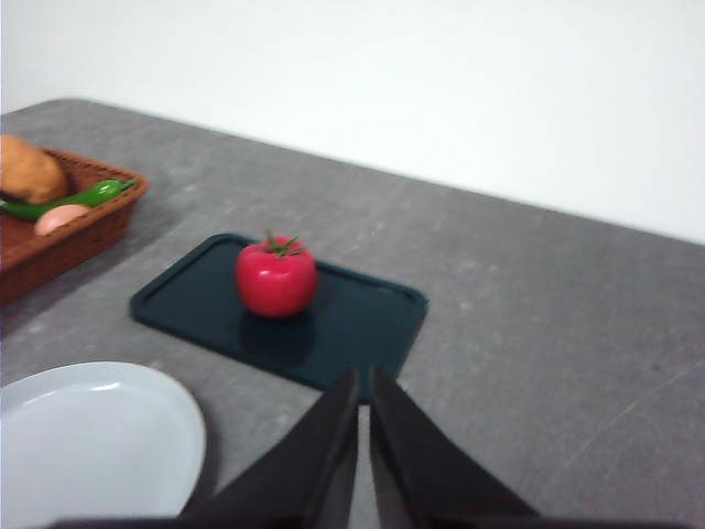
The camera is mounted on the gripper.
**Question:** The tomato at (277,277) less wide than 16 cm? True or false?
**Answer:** True

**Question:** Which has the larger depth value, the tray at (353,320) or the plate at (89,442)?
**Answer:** tray

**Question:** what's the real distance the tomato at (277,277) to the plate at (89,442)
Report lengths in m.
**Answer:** 0.188

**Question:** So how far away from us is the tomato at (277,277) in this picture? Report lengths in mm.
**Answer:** 446

